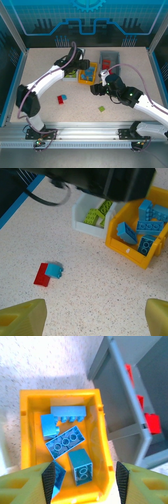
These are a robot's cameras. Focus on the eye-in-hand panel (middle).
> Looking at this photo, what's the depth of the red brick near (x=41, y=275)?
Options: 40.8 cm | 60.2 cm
40.8 cm
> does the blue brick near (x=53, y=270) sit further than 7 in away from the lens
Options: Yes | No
Yes
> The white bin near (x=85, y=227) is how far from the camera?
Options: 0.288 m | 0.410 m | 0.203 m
0.410 m
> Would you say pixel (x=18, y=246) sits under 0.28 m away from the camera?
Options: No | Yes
No
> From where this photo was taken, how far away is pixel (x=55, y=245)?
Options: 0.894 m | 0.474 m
0.474 m
